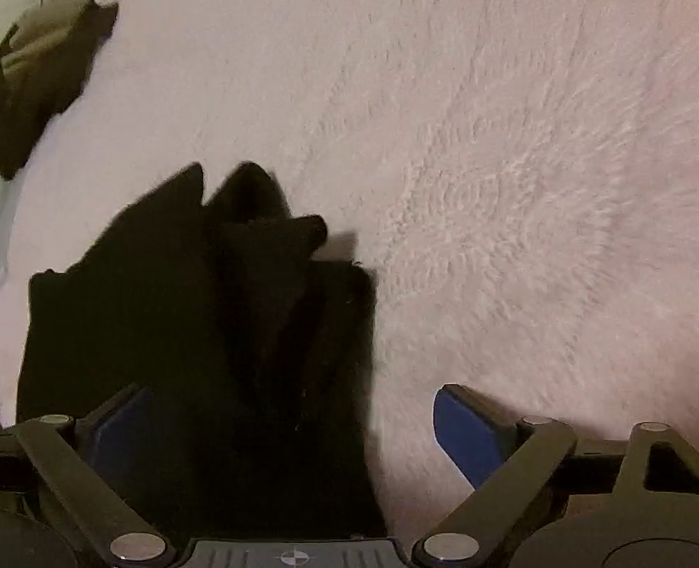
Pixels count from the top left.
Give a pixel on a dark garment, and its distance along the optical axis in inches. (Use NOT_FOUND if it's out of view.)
[43, 82], 23.7in
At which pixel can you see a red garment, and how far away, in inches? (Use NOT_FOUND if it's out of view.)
NOT_FOUND
